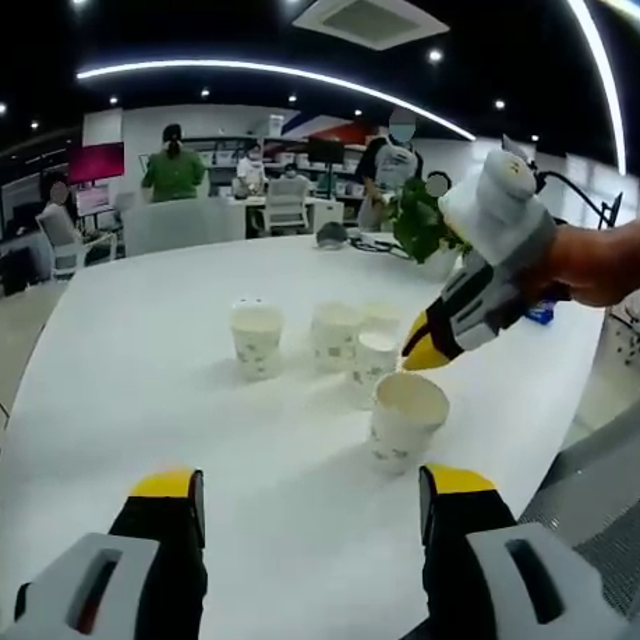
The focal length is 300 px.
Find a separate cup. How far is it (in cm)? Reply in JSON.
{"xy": [335, 321], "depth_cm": 40.3}
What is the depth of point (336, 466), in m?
0.295
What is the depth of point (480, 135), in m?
3.659
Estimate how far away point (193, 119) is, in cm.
317.5
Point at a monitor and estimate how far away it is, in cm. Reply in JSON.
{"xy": [99, 161], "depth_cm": 167.3}
